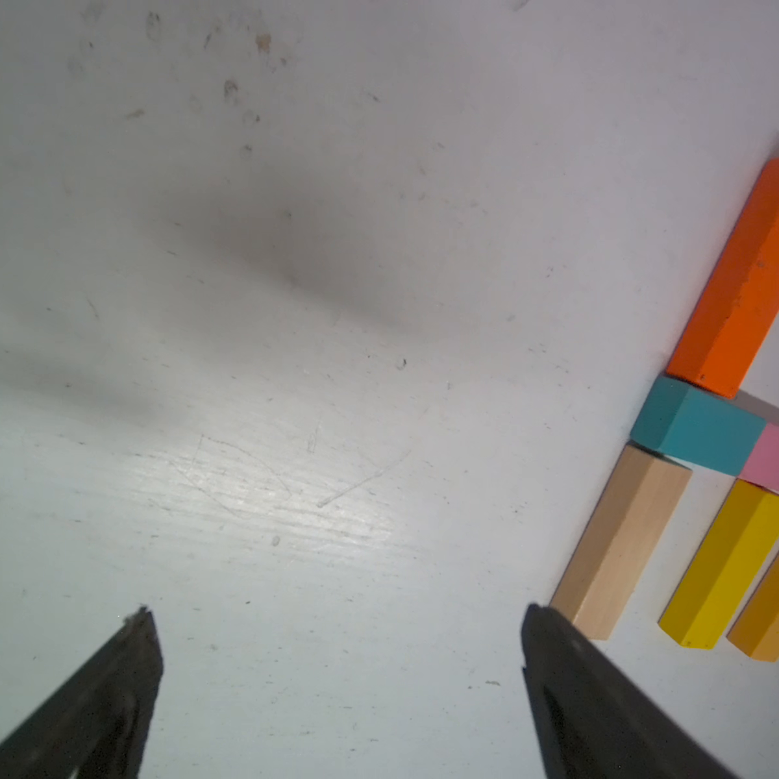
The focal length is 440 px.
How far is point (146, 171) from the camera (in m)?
0.118
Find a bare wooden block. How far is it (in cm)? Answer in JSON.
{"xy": [643, 491], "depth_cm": 19.0}
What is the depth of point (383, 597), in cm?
18.1
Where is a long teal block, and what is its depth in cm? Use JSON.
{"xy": [691, 426], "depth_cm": 18.5}
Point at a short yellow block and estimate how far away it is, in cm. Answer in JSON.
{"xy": [739, 542], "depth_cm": 22.4}
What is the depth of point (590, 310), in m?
0.169
